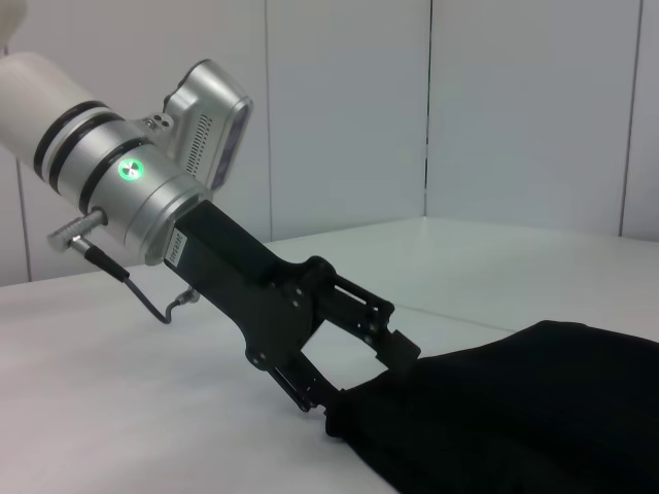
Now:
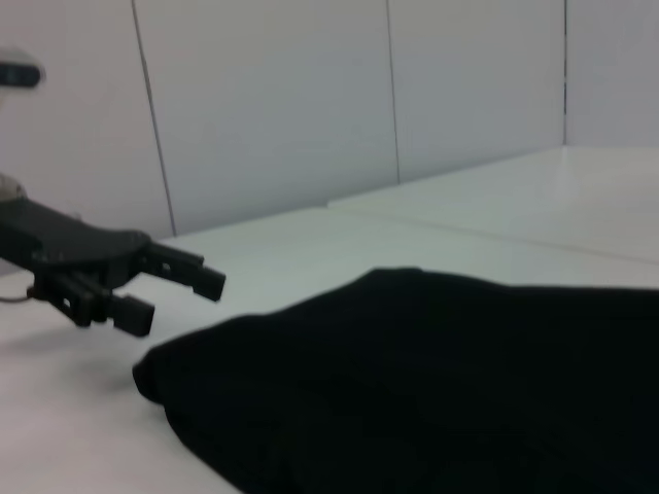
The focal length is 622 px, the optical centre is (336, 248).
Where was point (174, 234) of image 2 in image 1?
[29, 279]
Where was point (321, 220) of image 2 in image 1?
hidden
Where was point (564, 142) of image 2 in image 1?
[424, 213]
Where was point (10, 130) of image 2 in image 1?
out of view
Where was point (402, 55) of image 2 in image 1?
[281, 120]
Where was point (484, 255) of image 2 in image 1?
hidden
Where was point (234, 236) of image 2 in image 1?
[96, 284]
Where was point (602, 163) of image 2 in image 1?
[457, 236]
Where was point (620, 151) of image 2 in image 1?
[473, 227]
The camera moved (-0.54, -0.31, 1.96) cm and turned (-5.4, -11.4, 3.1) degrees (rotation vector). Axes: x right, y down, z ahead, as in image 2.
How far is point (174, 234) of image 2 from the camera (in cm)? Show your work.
In image 1: (29, 279)
Lens distortion: small
Without the rotation = (29, 279) rotated by (5.4, 11.4, -3.1) degrees = (172, 232)
Shift in x = 172 − 174 = -2 px, too small to triangulate
Depth ≈ 87.6 cm
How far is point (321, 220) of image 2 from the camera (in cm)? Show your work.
In image 1: hidden, so can't triangulate
Depth ≈ 82.6 cm
